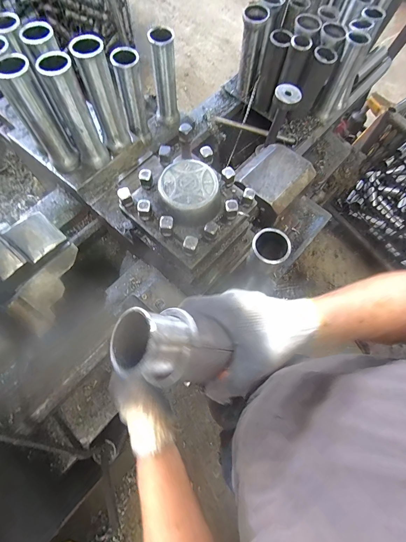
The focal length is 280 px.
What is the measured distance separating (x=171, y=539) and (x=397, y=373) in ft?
0.969

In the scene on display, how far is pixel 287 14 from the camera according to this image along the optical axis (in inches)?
25.01

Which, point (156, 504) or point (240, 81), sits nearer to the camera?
point (156, 504)

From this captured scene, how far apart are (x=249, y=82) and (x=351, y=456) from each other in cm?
81.5

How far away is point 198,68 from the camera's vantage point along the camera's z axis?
1960mm

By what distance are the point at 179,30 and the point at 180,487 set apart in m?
2.610

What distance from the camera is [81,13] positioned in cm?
155.6

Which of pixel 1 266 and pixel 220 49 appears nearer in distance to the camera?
pixel 1 266

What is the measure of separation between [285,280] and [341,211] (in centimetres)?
46.9

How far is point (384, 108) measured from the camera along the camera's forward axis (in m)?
1.378

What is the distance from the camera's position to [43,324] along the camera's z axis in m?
0.440

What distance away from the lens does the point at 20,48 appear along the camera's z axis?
46.5cm

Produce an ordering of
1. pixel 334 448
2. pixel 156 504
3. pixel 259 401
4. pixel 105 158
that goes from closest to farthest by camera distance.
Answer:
pixel 334 448 < pixel 156 504 < pixel 259 401 < pixel 105 158

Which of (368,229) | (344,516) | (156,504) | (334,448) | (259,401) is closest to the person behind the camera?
(344,516)

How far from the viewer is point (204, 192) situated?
1.229ft

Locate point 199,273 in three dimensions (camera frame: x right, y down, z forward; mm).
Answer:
(-6, 4, 454)

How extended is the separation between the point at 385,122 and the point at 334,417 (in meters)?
1.194

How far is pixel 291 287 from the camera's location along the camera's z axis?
4.817 feet

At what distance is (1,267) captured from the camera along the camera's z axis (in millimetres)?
361

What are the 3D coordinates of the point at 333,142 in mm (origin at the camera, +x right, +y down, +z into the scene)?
(387, -381, 826)

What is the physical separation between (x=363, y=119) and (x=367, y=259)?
0.757 metres

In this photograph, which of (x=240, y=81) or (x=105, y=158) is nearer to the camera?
(x=105, y=158)

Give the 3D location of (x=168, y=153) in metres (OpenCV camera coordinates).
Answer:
(-0.050, -0.170, 0.400)
